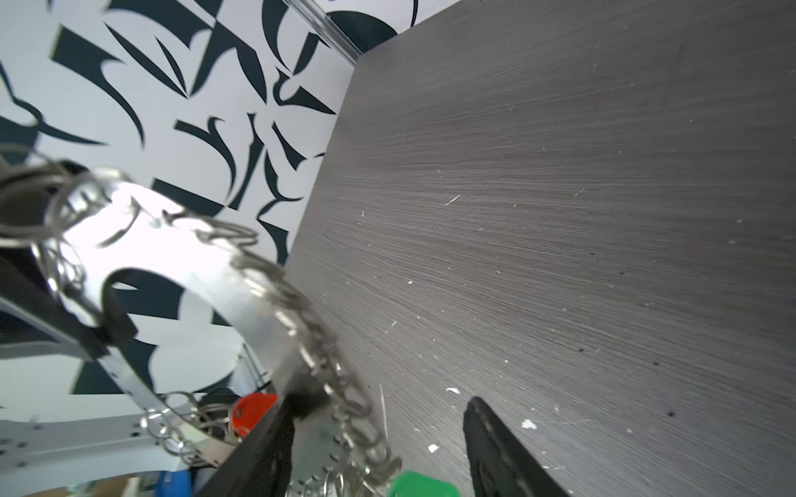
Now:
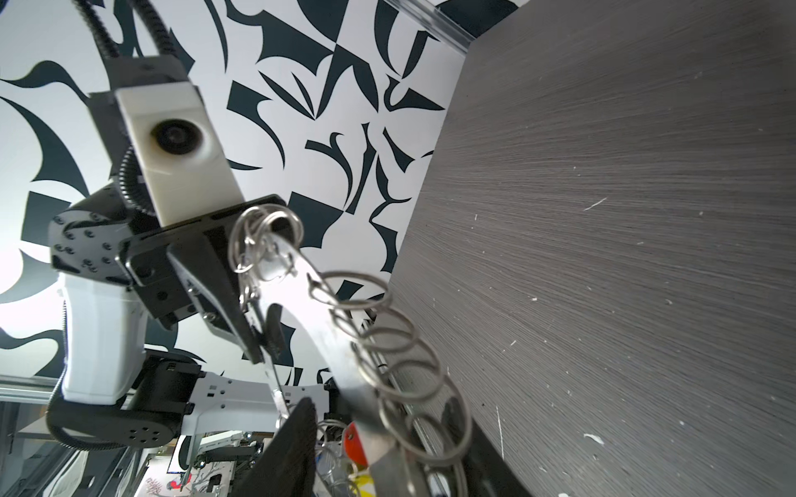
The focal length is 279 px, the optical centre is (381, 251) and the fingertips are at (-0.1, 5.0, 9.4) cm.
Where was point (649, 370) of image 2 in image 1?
[487, 325]
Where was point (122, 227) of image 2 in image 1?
out of view
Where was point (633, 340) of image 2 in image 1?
[477, 304]
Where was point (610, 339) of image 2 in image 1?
[462, 307]
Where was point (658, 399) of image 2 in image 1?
[492, 346]
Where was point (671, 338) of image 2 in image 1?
[499, 299]
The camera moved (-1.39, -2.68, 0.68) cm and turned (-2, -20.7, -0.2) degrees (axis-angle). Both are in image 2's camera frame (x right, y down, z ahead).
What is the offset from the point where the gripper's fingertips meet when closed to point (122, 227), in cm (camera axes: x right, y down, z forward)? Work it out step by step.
Same point in image 1: out of view, so can't triangulate
Depth ≈ 22.1 cm
Right of the camera = (x − centre x) × depth ÷ focal length = (122 − 381) × 22.1 ÷ 279 = -20.5 cm
Down from the camera = (y − centre y) × depth ÷ focal length = (227 − 251) × 22.1 ÷ 279 = -1.9 cm
Offset = (right, down, depth) − fingertips = (-20.5, -1.9, 22.1) − (-0.1, 5.0, 9.4) = (-20.4, -6.9, 12.7) cm
Between the fingers? no
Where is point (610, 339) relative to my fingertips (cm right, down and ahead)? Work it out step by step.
Same point in image 1: (462, 307)
Lens distortion: small
Without the rotation = (462, 307) rotated by (2, 20.7, 0.2) degrees = (589, 307)
Shift in y = 307 − 339 = -32 px
Pixels from centre = 307 − 251 = 56 px
Depth = (focal length × move down − pixels from centre × move ahead) ÷ shift = (279 × (-2.68) − 56 × 0.68) ÷ (-32) = (-747.72 − 38.08) ÷ (-32) = -785.8 ÷ (-32) = 24.6 cm
Right of the camera ≈ 20.4 cm
Down from the camera ≈ 7.3 cm
Offset = (right, down, depth) − fingertips = (20.4, 7.3, 24.6) − (-0.1, 5.0, 9.4) = (20.5, 2.3, 15.2) cm
Between the fingers? no
